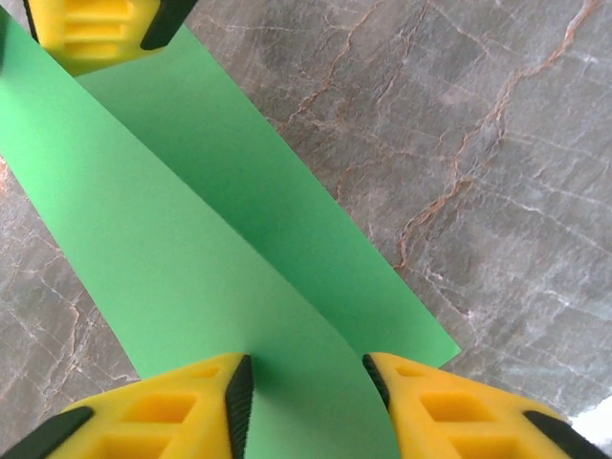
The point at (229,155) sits 4.9 in from the camera.
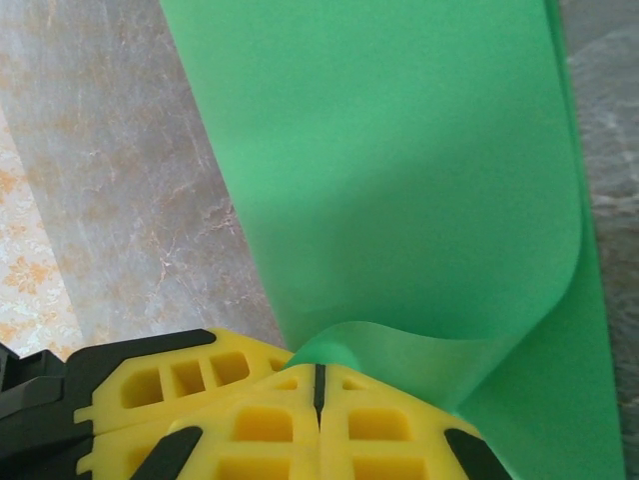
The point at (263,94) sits 4.2 in from the camera.
